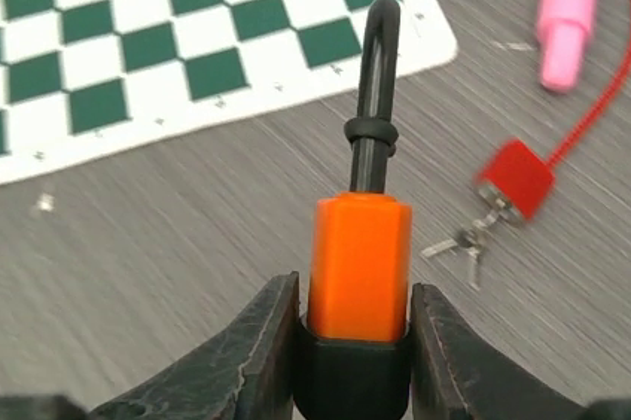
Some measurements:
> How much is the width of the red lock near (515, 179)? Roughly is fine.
3 cm
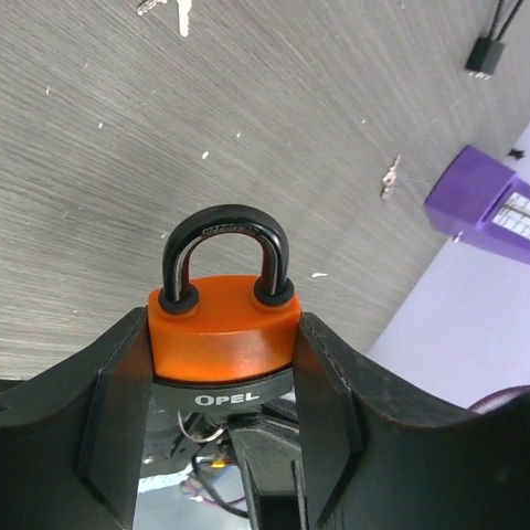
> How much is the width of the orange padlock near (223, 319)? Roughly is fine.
4 cm
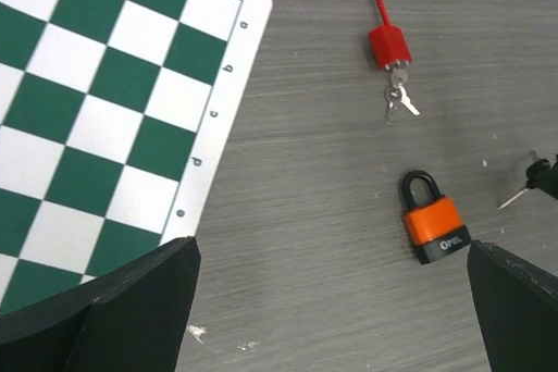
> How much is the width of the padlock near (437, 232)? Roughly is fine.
4 cm
